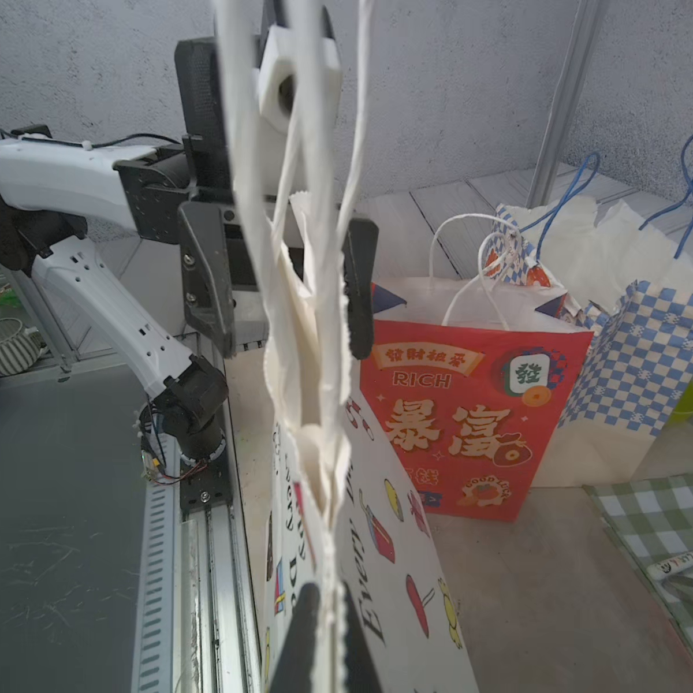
The red bag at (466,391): left or right of the hand?
(A) left (B) right
=> B
What's the remaining forward stroke to the red bag?
(A) 27.8 cm (B) 14.2 cm
=> A
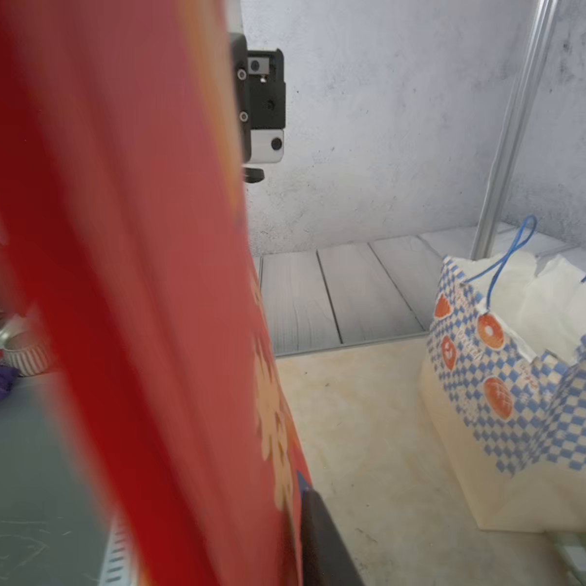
The bag at (554,377): left or right of the hand?
(A) left (B) right
=> B
What's the remaining forward stroke to the bag at (554,377)?
(A) 20.0 cm (B) 14.0 cm (C) 9.8 cm
=> A
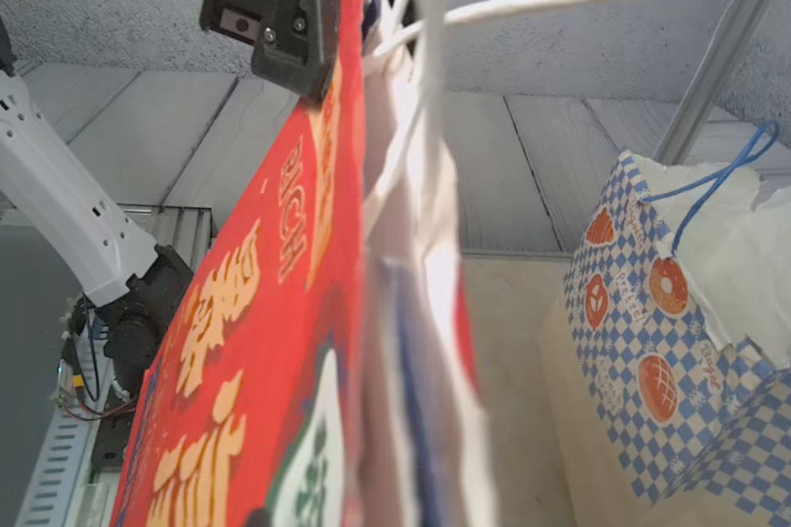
The bag at (744,387): left or right of the hand?
(A) right (B) left
=> A
What's the remaining forward stroke to the bag at (744,387)?
(A) 10.0 cm (B) 79.0 cm (C) 19.9 cm (D) 39.7 cm
=> C
